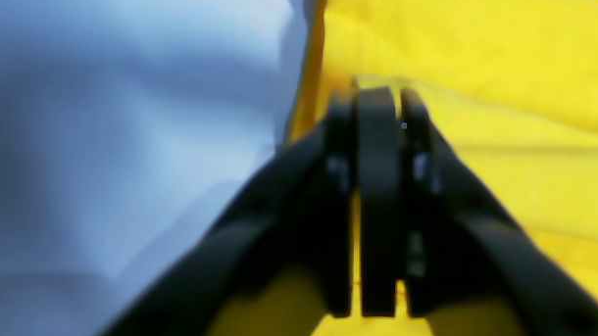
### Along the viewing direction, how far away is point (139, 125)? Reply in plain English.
21.2 centimeters or so.

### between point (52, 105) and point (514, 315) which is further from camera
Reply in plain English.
It's point (52, 105).

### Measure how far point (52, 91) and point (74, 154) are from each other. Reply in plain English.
Around 2.5 centimeters, point to point.

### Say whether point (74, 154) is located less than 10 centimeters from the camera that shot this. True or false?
False

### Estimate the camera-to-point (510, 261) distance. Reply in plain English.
Estimated at 6.9 centimeters.

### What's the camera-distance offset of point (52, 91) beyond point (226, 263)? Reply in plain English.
by 13.9 centimeters

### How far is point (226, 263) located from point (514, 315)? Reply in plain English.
~3.7 centimeters

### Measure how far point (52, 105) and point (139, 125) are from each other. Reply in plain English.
About 3.3 centimeters.

